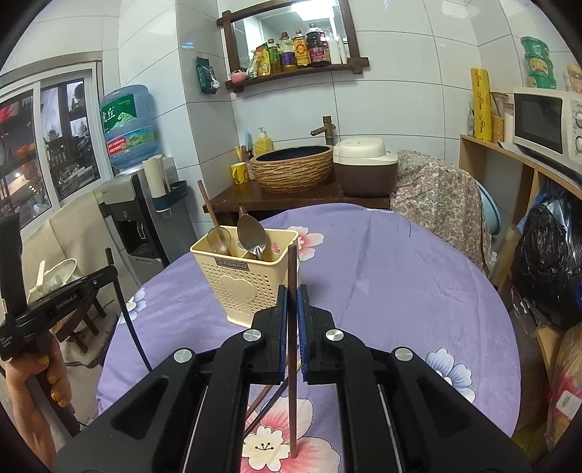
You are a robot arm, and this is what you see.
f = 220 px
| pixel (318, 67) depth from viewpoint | 32.9 inches |
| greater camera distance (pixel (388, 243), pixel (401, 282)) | pixel (388, 243) |
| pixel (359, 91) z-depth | 36.5 inches |
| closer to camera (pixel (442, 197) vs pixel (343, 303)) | pixel (343, 303) |
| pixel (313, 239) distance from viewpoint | 21.4 inches |
